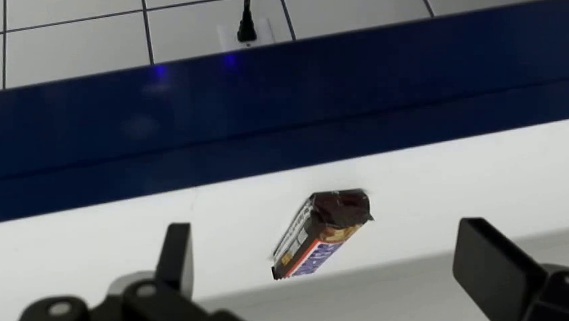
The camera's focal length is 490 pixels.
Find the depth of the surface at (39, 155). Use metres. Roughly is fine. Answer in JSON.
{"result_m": 0.22}
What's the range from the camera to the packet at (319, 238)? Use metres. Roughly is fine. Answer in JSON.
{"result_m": 0.26}
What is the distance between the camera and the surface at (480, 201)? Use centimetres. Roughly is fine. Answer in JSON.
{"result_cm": 34}
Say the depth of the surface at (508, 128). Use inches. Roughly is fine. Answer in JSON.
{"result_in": 10}
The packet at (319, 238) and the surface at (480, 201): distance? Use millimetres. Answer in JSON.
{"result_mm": 138}
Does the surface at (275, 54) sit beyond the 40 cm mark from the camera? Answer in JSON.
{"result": false}
